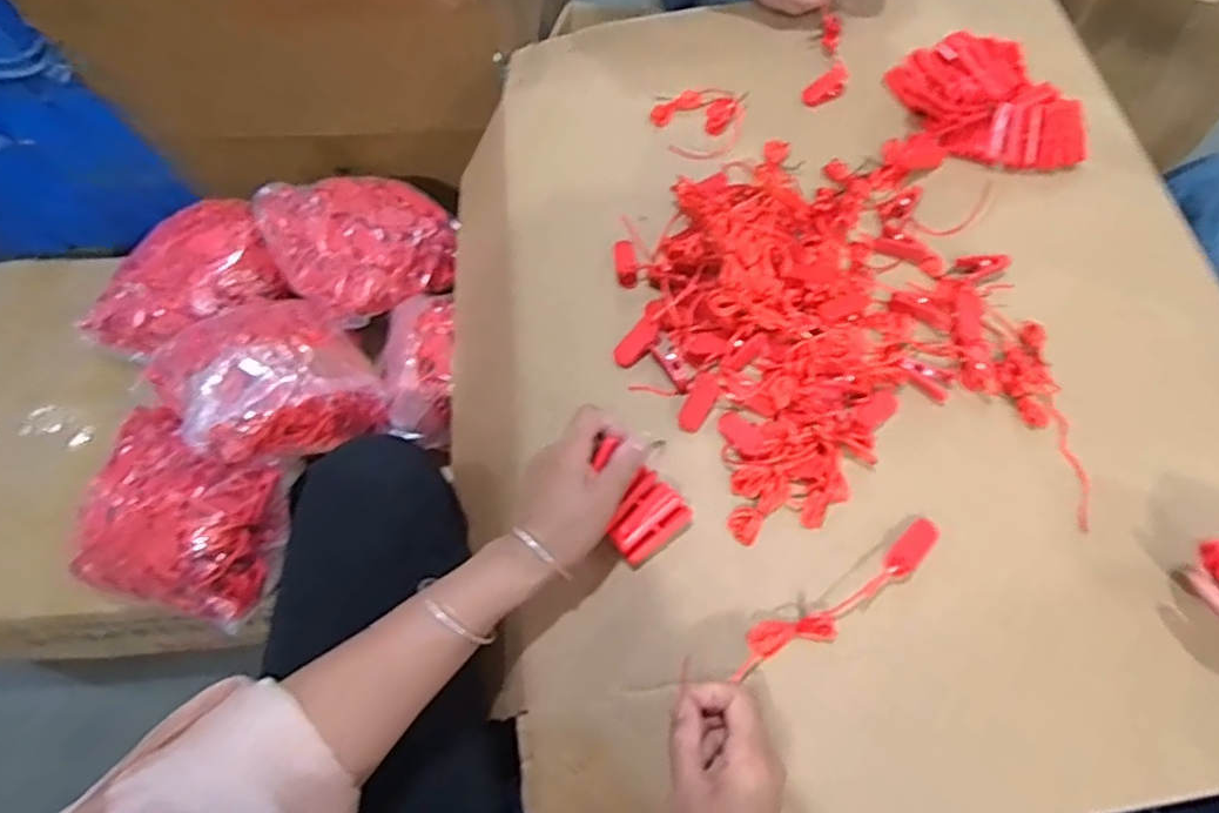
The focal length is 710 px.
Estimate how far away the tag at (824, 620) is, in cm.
51.8
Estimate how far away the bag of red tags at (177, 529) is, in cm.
67.6
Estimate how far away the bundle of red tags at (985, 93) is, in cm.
69.9
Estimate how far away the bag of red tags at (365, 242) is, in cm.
81.6
